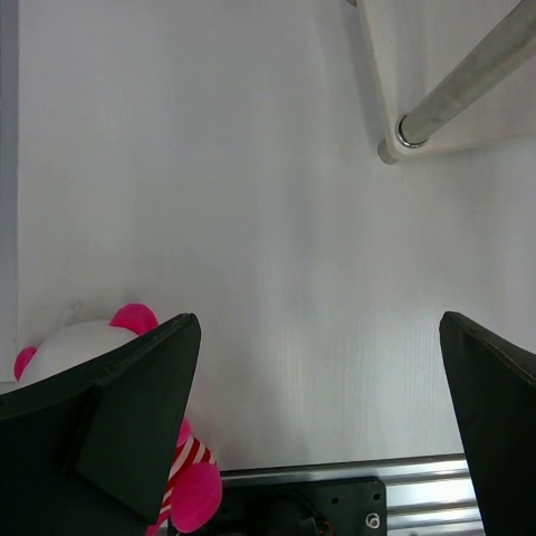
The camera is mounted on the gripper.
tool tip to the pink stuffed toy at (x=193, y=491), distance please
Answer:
260 mm.
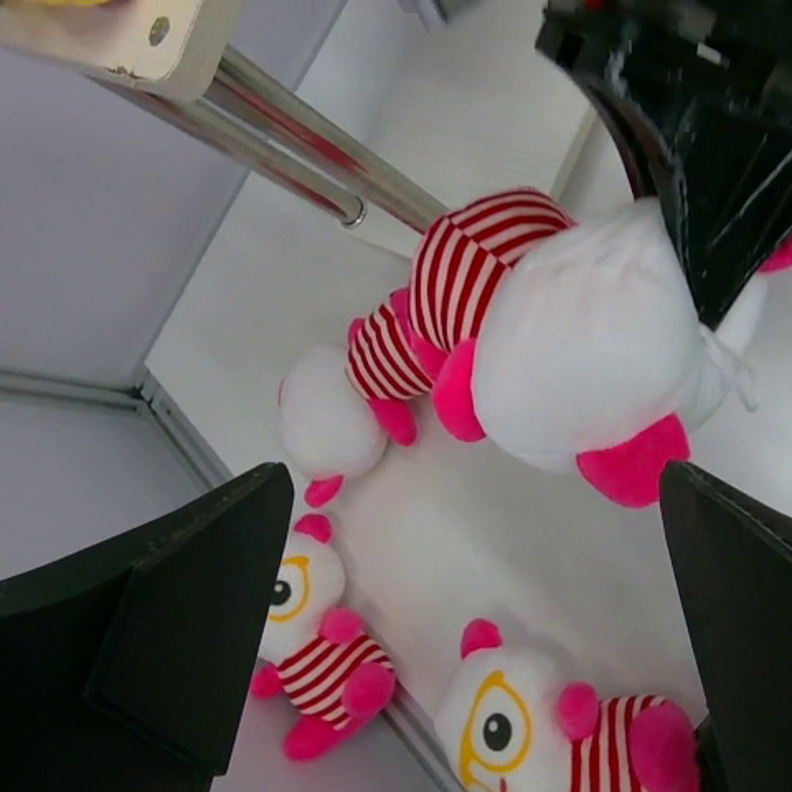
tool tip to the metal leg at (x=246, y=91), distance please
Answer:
217 mm.
